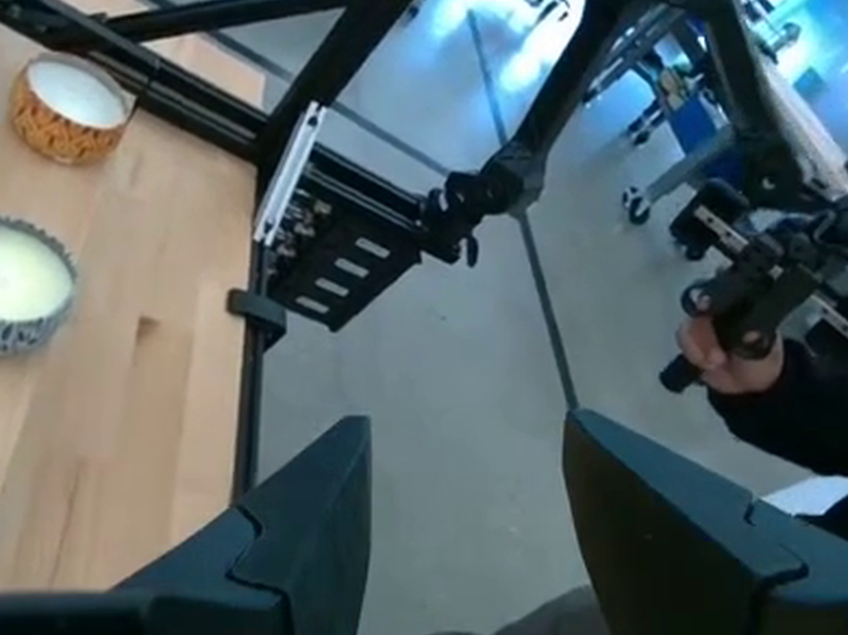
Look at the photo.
### Distance and direction, both horizontal and vertical, from the gripper's aim to the patterned candle jar at pixel <70, 118> in centimeters?
19.3 to the left / 2.4 up

### Is the separation between the round white candle at pixel <7, 275> and the tool tip below 14 cm? Write 1 for yes and 0 for no.
0

### What's the remaining forward stroke to the patterned candle jar at pixel <70, 118> in centimeters? Just the number.
30.7

